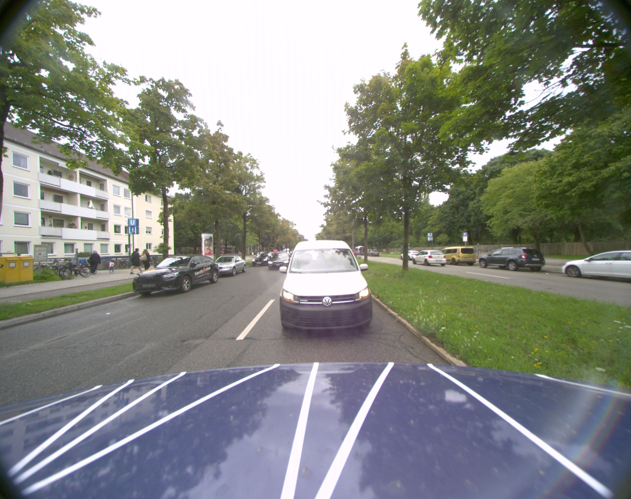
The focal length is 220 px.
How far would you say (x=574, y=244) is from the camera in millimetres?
29382

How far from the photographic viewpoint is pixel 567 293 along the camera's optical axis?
775cm

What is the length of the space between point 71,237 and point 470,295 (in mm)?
39812

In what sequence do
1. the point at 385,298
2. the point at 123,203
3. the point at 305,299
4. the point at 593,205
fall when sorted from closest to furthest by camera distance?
the point at 305,299 < the point at 385,298 < the point at 593,205 < the point at 123,203

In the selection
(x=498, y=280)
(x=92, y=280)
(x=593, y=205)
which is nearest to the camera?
(x=498, y=280)

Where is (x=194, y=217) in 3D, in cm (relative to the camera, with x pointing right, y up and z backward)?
(-910, 253, -1651)

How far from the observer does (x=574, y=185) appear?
14953 mm

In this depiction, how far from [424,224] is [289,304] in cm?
8120

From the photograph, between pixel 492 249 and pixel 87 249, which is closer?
pixel 87 249

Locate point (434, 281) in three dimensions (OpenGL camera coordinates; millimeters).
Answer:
(5065, -1250, -9556)

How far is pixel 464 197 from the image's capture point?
52.5m

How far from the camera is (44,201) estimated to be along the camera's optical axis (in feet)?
79.1

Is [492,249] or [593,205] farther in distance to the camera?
[492,249]

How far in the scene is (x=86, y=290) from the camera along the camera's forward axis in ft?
32.8

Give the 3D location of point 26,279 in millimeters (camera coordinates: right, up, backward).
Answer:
(-13916, -1317, -10627)

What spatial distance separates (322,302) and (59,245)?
121 ft

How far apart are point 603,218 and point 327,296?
35.6 metres

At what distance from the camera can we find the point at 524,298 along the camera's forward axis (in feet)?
20.2

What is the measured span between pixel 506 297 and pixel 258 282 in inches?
410

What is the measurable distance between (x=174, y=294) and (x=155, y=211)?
136 feet

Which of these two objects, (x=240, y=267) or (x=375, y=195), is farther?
(x=240, y=267)

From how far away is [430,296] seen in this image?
655 cm

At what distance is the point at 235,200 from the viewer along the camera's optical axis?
18.8 m
